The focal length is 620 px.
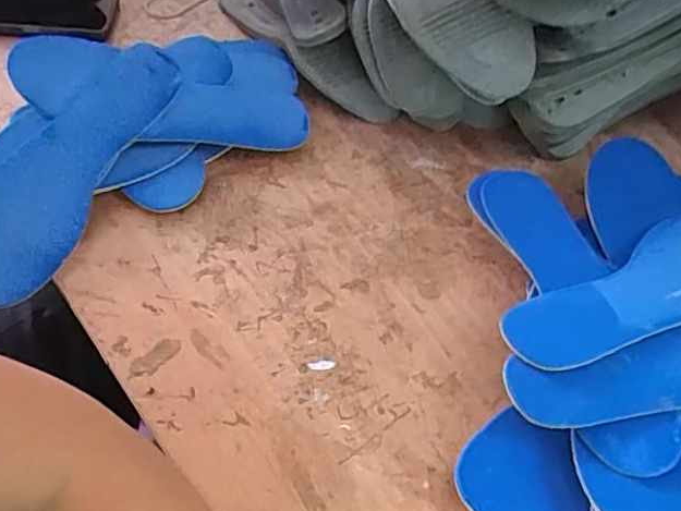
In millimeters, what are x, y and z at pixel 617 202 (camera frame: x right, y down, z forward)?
(213, -40, 522)

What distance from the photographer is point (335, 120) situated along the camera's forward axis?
589 millimetres

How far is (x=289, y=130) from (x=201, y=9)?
8.92 inches

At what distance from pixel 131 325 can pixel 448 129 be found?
347 millimetres

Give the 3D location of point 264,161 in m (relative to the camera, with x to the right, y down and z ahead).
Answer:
(-0.068, -0.081, 0.540)

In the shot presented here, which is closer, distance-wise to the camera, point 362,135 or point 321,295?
point 321,295

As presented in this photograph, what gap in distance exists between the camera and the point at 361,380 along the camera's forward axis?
429 millimetres

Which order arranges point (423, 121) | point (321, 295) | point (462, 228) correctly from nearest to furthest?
point (321, 295)
point (462, 228)
point (423, 121)

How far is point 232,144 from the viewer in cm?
53.1

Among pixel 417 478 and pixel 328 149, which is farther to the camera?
pixel 328 149

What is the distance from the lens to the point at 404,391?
430 mm

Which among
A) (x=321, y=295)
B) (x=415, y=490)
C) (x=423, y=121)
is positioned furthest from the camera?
(x=423, y=121)

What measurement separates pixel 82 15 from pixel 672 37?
58.9 centimetres

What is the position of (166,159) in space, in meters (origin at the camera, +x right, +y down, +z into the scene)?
(-0.145, -0.079, 0.504)

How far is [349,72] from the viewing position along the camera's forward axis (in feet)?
1.911

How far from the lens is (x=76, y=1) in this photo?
2.230 ft

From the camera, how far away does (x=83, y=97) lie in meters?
0.477

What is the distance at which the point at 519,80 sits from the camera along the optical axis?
513 millimetres

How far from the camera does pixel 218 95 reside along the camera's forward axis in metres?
0.531

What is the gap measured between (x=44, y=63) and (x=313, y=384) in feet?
1.070

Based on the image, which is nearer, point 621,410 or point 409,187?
point 621,410

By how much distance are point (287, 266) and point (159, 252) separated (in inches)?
3.91
